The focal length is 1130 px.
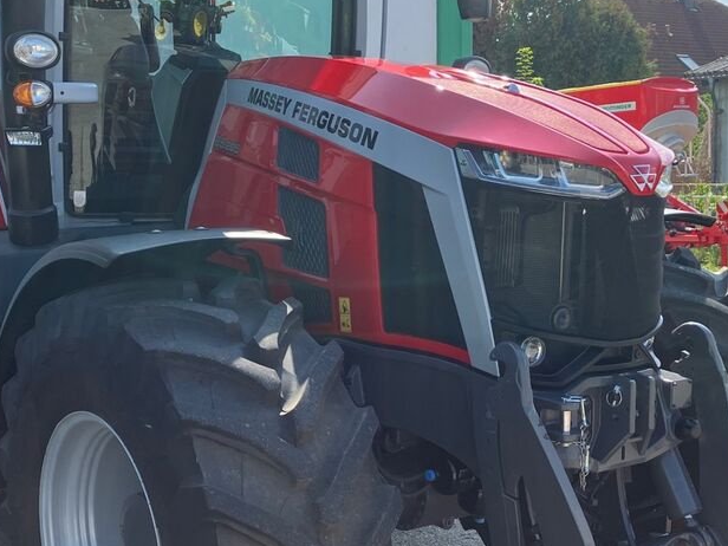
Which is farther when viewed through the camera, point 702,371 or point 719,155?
point 719,155

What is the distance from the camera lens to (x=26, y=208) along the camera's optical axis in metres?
3.60

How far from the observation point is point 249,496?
2.43 m

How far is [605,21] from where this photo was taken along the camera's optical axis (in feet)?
86.4

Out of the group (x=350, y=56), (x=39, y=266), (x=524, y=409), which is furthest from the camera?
(x=350, y=56)

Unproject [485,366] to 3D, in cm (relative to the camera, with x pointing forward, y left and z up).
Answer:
(282, -30, -23)

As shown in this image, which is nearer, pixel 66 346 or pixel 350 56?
pixel 66 346

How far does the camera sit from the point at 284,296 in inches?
128

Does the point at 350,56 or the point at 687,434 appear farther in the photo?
the point at 350,56

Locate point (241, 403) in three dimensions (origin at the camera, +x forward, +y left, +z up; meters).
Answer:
(2.52, 0.27, -0.29)

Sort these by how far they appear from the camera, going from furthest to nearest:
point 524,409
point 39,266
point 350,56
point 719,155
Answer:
point 719,155
point 350,56
point 39,266
point 524,409

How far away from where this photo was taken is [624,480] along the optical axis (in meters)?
3.00

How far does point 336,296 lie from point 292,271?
0.64 feet

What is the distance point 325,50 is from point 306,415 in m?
1.83

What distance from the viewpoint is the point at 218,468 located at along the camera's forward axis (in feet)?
8.03

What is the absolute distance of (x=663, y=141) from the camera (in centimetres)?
797

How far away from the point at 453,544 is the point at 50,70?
2411 mm

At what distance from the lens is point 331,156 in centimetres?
306

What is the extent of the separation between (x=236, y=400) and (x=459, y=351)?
25.1 inches

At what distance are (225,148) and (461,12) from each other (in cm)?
130

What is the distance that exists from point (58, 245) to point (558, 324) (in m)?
1.60

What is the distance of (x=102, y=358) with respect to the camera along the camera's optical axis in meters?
2.71

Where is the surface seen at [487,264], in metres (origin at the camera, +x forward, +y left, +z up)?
(2.84, -0.31, 0.02)
